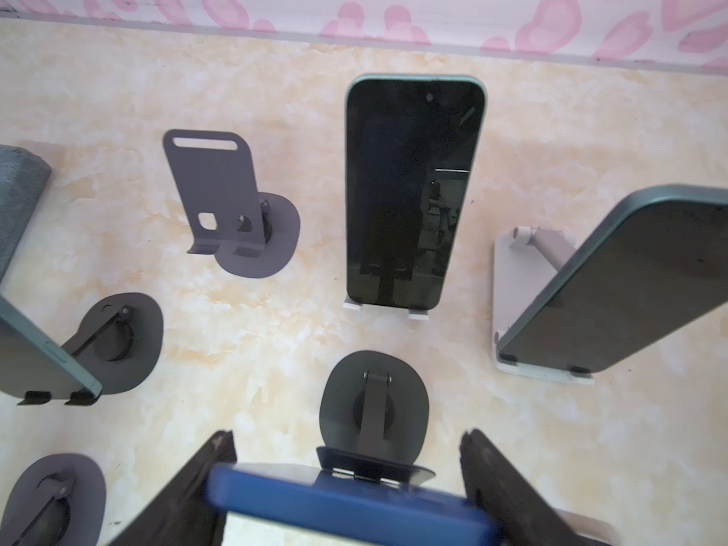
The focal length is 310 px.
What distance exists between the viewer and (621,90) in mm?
327

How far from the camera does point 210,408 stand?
0.790 feet

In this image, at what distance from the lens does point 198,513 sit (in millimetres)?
72

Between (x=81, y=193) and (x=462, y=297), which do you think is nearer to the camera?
(x=462, y=297)

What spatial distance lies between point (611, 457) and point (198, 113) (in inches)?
18.67

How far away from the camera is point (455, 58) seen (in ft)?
1.136

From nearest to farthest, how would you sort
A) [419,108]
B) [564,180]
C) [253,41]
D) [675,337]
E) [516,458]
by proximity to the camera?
1. [419,108]
2. [516,458]
3. [675,337]
4. [564,180]
5. [253,41]

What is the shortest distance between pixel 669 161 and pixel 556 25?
173 mm

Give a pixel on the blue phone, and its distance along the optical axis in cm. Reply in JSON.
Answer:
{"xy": [350, 501], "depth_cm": 6.4}

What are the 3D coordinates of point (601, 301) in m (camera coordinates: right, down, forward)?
(0.122, 0.014, 0.166)

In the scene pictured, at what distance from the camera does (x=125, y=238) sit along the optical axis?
0.288 metres

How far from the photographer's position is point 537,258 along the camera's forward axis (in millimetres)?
266

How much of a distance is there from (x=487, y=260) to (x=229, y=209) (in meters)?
0.216

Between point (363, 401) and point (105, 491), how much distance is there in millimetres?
211

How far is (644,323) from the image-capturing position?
0.176 meters

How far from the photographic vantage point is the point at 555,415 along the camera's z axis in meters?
0.238

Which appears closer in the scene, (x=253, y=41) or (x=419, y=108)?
(x=419, y=108)

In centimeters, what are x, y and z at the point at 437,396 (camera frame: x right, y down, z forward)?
(5.6, 8.9, 24.3)
